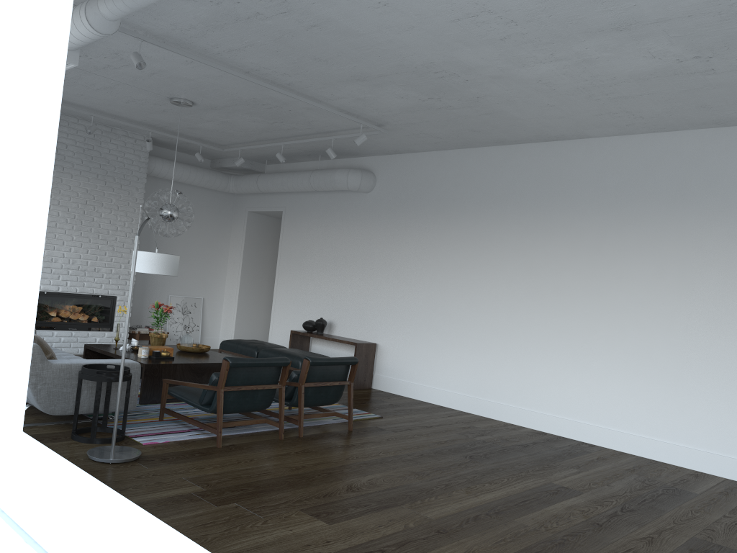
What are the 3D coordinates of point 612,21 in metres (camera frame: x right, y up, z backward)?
(1.56, 1.64, -4.10)

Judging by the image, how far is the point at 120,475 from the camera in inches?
160

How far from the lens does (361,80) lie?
5806 mm

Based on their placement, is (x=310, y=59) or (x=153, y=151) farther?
(x=153, y=151)

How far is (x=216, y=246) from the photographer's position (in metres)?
11.0

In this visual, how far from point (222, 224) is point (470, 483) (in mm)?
7597

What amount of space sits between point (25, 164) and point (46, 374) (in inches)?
103

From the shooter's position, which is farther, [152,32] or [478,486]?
[152,32]

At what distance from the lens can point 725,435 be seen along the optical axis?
5.78m

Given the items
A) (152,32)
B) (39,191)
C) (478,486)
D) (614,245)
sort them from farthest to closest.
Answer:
1. (614,245)
2. (152,32)
3. (478,486)
4. (39,191)

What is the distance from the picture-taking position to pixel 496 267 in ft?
24.8

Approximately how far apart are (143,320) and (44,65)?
7.97 meters

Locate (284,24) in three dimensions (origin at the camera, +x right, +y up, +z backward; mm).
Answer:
(-620, 1864, -4716)

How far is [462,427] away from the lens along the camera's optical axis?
6.73 metres

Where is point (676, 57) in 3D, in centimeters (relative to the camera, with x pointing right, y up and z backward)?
(220, 156, -456)

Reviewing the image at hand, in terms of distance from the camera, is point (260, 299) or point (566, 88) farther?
point (260, 299)

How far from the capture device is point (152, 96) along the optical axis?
23.4 ft

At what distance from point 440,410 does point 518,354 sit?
1.16 metres

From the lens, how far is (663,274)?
247 inches

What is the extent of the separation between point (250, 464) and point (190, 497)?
2.71 ft

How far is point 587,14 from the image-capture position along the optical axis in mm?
4032

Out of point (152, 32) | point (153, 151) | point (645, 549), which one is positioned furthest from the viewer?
point (153, 151)

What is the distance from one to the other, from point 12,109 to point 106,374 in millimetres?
2586
